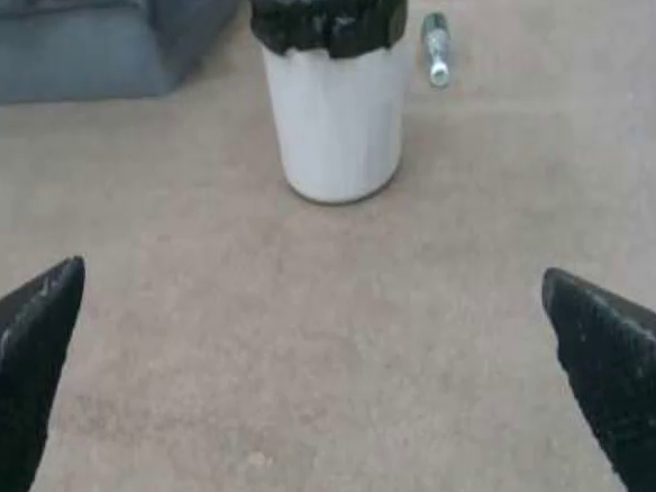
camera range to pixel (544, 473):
56.2 cm
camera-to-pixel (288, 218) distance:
87.1 cm
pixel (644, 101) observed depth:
98.9 cm
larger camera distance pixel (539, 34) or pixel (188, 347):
pixel (539, 34)
